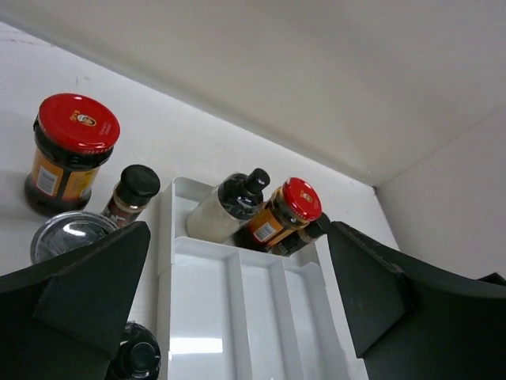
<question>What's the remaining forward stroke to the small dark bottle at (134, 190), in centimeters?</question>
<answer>roughly 11.3 centimeters</answer>
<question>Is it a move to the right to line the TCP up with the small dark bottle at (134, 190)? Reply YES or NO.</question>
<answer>NO</answer>
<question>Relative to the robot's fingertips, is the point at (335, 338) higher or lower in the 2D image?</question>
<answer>lower</answer>
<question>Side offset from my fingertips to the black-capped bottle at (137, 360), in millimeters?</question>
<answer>64 millimeters to the left</answer>
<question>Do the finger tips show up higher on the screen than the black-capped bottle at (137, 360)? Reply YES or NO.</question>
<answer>YES</answer>
